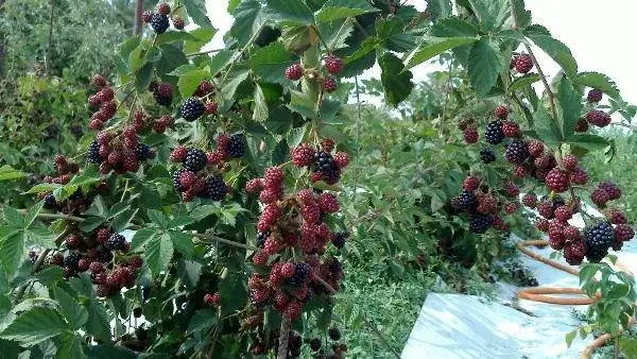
**Question:** In terms of distance to the camera, which is greater: the ripe black blackberry located at 599,240 or the spot at 127,208?
**Answer:** The spot at 127,208.

**Question:** From the camera, how far is the green leaf located at 435,48, in centimeters?
**Answer:** 61.3 cm.

**Question:** Compute the depth of the spot at 237,273 in camera coordinates. Give it in centimeters.
**Answer:** 80.8 cm.

**Question:** Distance, the green leaf located at 435,48 to the ripe black blackberry located at 599,240, in centimeters?
**Answer:** 16.5 cm.

**Question:** The spot at 487,47 or the spot at 193,161: which one is nearer the camera?
**Answer:** The spot at 487,47.

**Question:** Using depth, how far is the spot at 193,161 from the spot at 127,208, in centimeters?
**Answer:** 8.1 cm.

